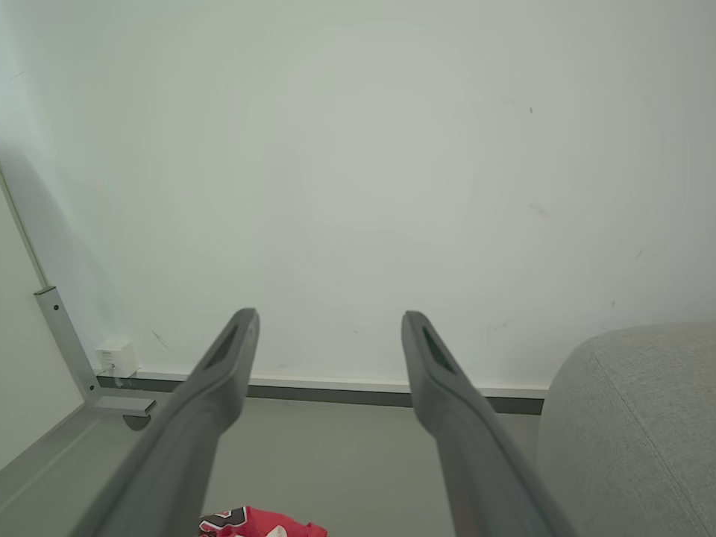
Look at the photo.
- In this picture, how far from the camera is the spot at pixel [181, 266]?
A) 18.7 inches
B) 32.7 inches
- B
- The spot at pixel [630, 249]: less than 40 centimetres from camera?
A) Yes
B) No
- B
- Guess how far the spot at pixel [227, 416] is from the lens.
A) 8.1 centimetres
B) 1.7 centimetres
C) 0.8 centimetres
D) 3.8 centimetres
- A
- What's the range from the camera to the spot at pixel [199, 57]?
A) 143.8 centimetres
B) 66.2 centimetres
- B
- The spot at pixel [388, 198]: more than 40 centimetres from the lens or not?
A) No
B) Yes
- B
